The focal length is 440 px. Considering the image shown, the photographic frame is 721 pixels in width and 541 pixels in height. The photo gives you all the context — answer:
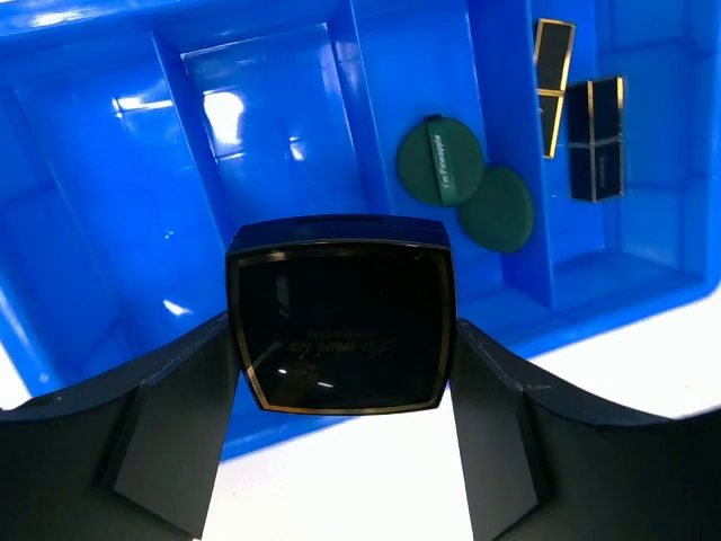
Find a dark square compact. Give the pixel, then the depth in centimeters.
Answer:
[341, 317], 12.9 centimeters

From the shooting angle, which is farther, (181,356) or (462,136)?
(462,136)

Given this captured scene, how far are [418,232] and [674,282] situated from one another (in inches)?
8.09

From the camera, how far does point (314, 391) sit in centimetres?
13.7

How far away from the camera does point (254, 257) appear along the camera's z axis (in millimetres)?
122

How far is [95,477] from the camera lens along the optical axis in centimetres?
6.9

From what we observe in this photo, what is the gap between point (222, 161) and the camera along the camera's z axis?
0.243m

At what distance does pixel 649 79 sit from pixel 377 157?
159 mm

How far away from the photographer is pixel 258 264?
0.403 ft

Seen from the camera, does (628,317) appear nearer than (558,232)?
Yes

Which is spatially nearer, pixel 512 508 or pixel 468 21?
pixel 512 508

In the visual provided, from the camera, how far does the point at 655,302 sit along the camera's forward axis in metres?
0.239

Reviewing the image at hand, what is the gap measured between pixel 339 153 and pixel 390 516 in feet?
0.928

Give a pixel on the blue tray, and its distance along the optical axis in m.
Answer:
[101, 203], 0.238 m

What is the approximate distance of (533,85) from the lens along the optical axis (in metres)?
0.216

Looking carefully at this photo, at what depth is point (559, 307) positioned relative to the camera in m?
0.256

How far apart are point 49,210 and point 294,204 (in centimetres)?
12.3

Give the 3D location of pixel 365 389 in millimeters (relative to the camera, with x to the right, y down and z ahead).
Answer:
(2, 36, 137)

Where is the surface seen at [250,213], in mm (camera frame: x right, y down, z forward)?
(-63, -35, 255)
